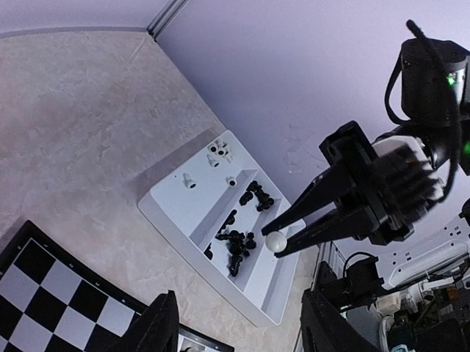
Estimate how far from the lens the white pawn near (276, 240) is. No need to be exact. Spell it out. seven inches
